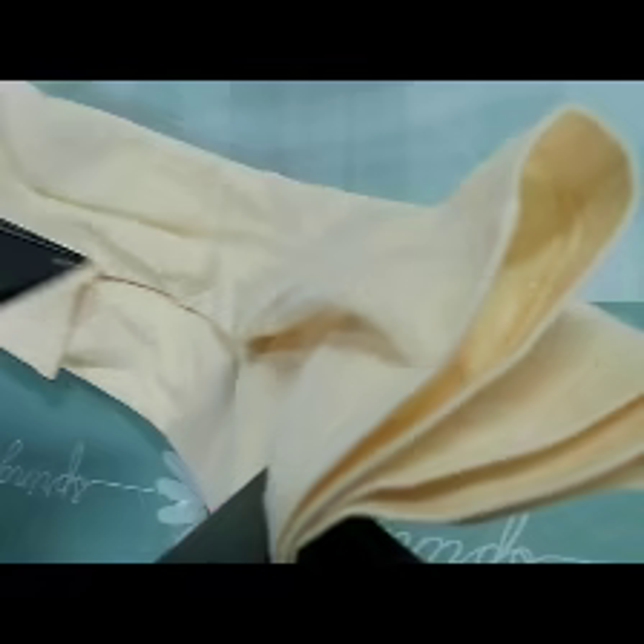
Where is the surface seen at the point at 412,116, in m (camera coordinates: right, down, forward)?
(0.077, -0.139, 0.380)

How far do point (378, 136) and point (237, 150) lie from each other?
96 millimetres

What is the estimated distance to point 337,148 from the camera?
0.400 meters

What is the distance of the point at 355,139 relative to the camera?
1.298 feet

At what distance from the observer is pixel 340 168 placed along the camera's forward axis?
399mm

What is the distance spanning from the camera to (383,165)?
1.270ft

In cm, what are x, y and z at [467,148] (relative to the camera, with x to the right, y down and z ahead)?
(10.5, -11.7, 36.8)

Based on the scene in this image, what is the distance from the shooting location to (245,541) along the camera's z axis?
0.139 metres

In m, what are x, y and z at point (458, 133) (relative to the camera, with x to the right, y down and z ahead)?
(0.100, -0.126, 0.370)

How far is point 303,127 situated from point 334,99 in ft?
0.084

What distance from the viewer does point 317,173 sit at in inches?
16.05

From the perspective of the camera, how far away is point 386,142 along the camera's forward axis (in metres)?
0.387

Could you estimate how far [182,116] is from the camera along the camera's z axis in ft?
1.478

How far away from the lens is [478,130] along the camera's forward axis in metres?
0.365
